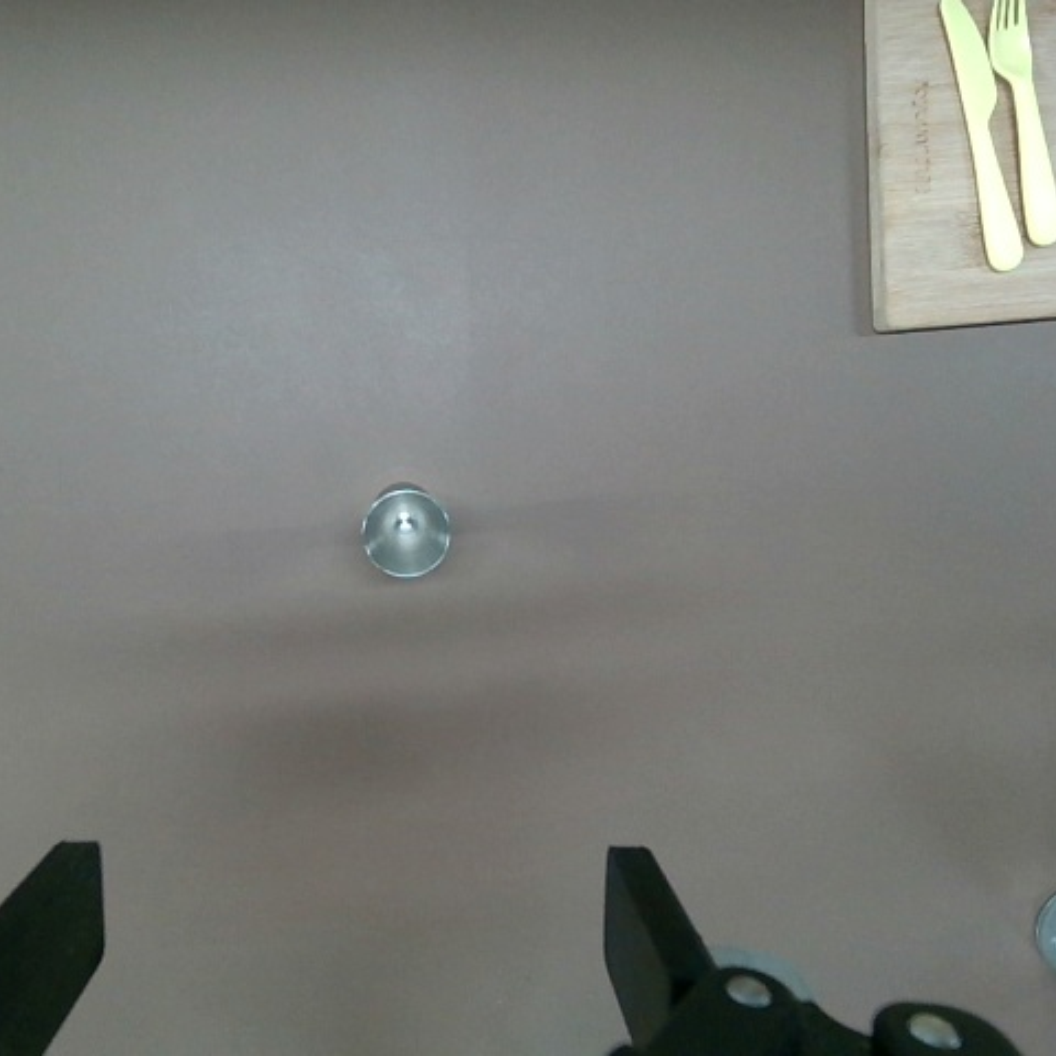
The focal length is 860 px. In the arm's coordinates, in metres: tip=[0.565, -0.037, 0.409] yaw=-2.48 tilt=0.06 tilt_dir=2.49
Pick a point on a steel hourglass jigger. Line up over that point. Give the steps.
Steel hourglass jigger: pixel (405, 533)
Spot straight below the gripper: (387, 542)
Error right in the picture: about 0.012 m
Error up in the picture: about 0.006 m
Picture right, in the arm's axes = (cos(yaw), sin(yaw)) = (cos(-2.48), sin(-2.48)) = (-0.789, -0.614)
Picture up, in the arm's axes = (-sin(yaw), cos(yaw)) = (0.614, -0.789)
Move = error right * picture right + error up * picture up = 0.012 * (-0.789, -0.614) + 0.006 * (0.614, -0.789) = (-0.006, -0.012) m
New position = tip + move = (0.565, -0.037) + (-0.006, -0.012) = (0.559, -0.049) m
Length of the move = sqrt((-0.006)^2 + (-0.012)^2) = 0.013 m
Lined up before the move (within 0.02 m)? 0.013 < 0.02, so yes
